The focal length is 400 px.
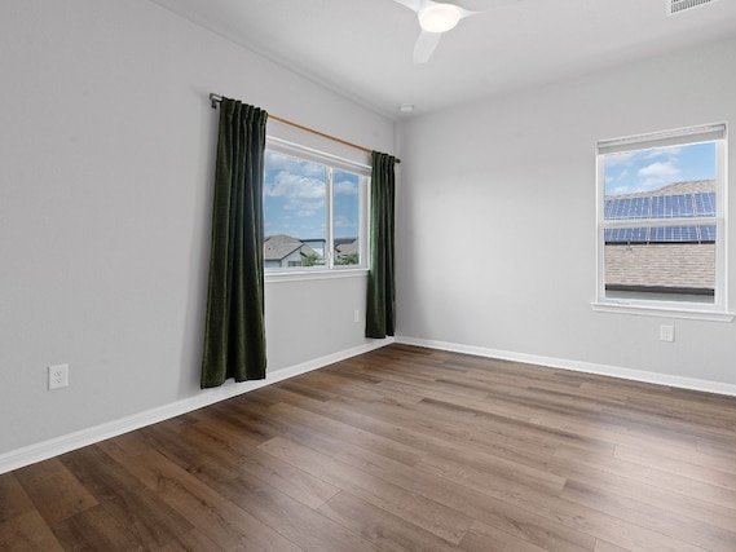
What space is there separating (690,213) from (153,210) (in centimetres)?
389

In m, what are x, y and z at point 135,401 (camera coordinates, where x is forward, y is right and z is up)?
(2.43, -1.40, -0.76)

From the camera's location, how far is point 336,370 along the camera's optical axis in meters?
3.61

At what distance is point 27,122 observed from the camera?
6.54ft

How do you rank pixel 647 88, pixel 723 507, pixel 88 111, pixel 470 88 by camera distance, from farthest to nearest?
pixel 470 88
pixel 647 88
pixel 88 111
pixel 723 507

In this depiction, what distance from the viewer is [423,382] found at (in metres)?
3.27

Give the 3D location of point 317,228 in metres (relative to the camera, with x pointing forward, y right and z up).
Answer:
(3.82, -0.48, 0.46)

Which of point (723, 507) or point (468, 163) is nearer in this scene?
point (723, 507)

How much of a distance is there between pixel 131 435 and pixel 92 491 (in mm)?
596

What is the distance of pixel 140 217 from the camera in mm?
2435

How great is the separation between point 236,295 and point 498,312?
2.50m

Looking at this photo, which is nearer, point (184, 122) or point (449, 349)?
point (184, 122)

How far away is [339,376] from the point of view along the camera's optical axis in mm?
3417

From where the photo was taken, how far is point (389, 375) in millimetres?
3447

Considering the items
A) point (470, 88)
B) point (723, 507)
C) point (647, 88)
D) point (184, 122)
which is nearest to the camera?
point (723, 507)

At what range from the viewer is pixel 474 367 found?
3639 millimetres

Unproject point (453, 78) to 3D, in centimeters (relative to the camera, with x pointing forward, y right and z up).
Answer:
(349, 75, 174)

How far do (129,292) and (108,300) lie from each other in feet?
0.41

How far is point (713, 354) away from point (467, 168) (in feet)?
8.46

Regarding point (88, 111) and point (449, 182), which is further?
point (449, 182)

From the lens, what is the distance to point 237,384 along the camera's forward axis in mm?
2995

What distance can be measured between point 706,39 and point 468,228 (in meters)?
2.25

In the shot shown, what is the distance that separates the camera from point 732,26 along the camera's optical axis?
2.69 meters
